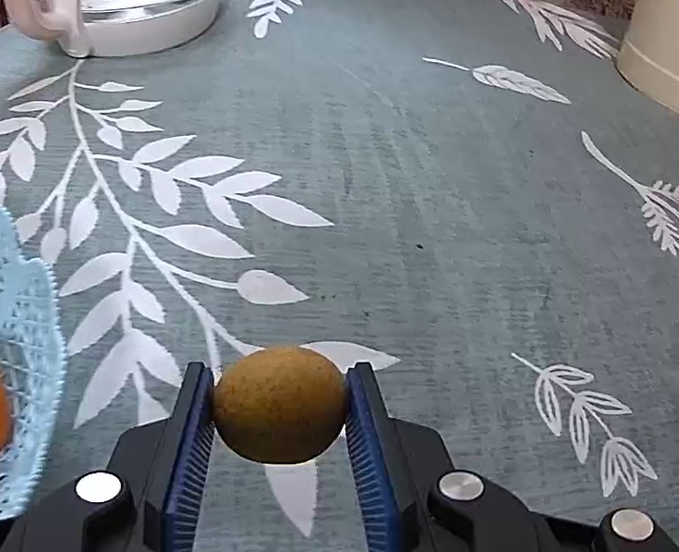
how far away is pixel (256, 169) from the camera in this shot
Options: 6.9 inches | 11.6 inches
11.6 inches
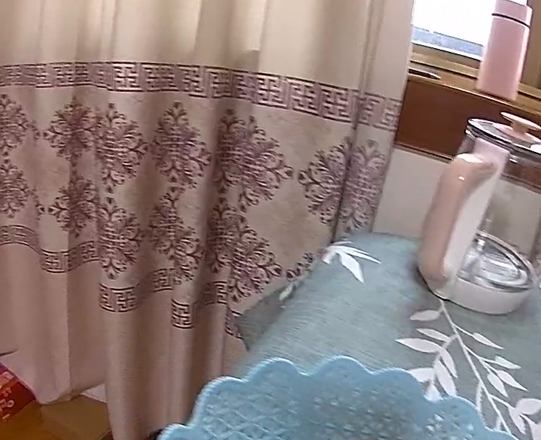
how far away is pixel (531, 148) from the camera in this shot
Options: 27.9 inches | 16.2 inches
16.2 inches
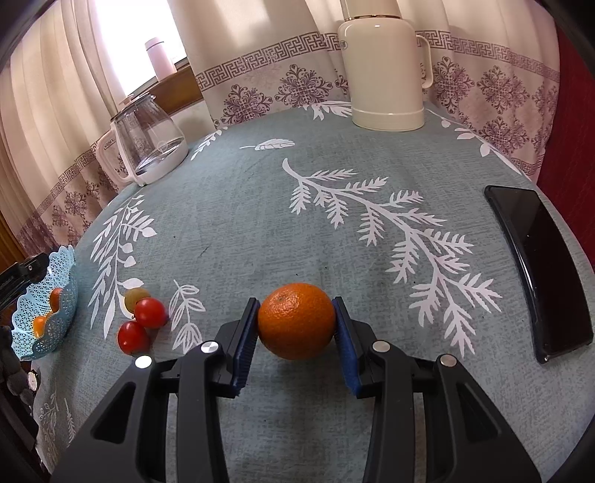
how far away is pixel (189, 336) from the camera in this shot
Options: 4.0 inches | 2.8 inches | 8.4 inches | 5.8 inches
5.8 inches
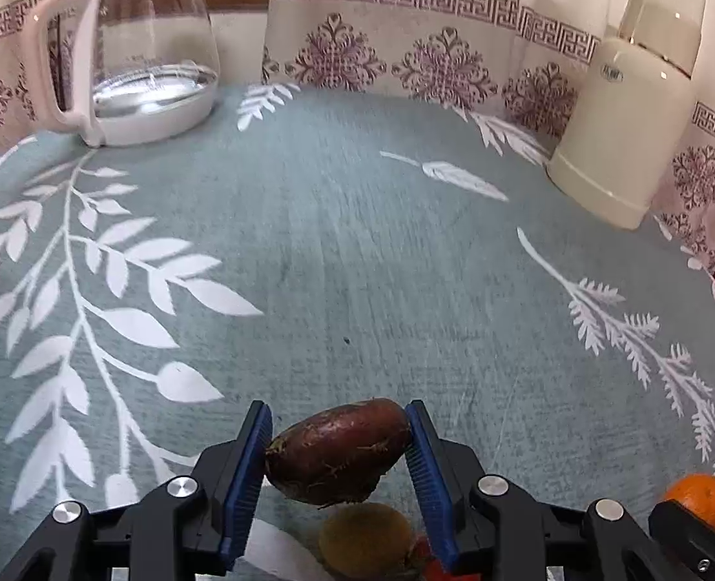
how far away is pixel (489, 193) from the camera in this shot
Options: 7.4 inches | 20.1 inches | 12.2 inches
12.2 inches
